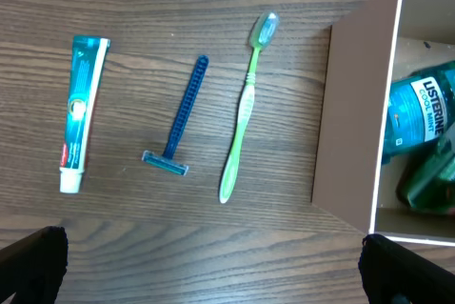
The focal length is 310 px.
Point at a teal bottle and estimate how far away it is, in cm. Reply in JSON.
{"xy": [443, 96], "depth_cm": 28.1}
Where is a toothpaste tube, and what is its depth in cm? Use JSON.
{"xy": [89, 46], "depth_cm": 28.4}
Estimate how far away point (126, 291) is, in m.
0.299
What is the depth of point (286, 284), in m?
0.315
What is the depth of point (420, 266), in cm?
7.1
